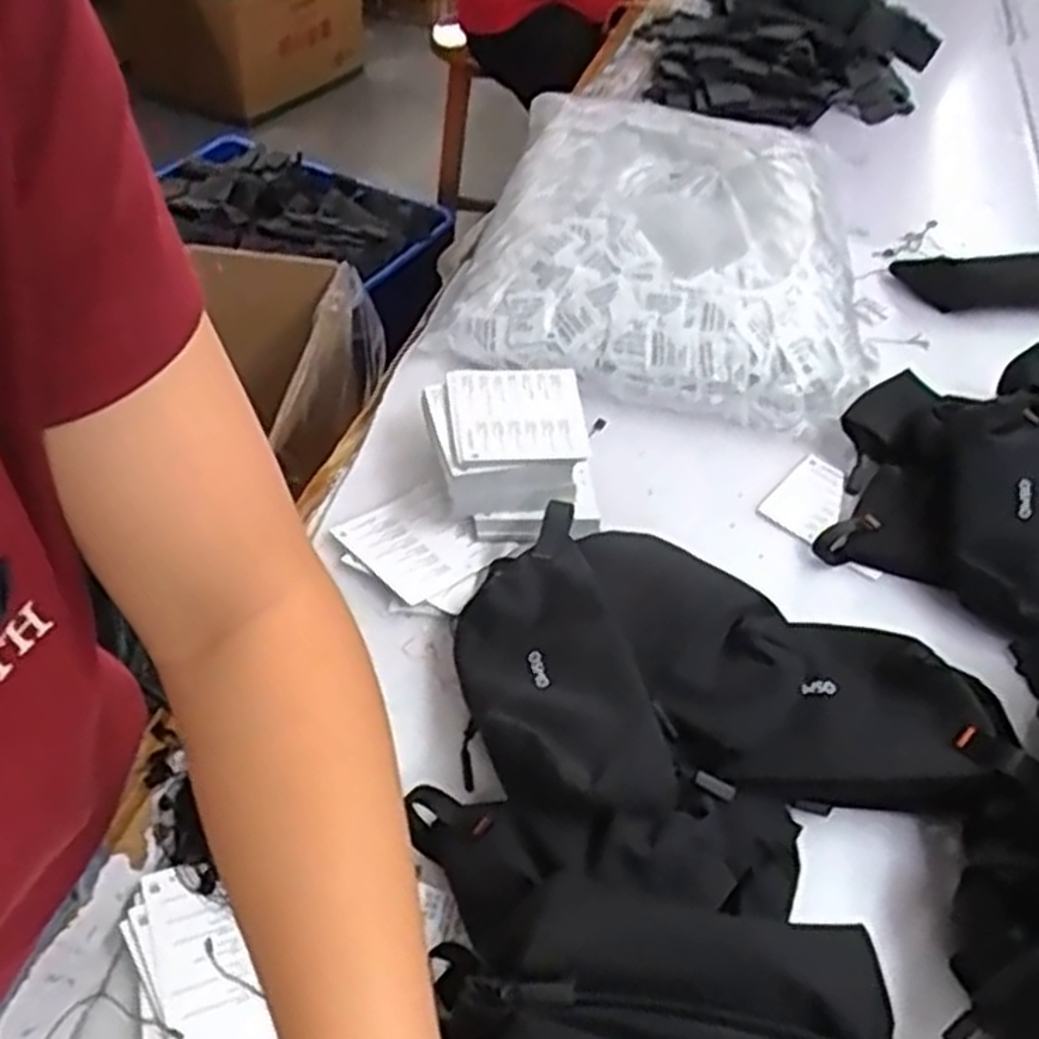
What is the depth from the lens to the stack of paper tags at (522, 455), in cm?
69.4
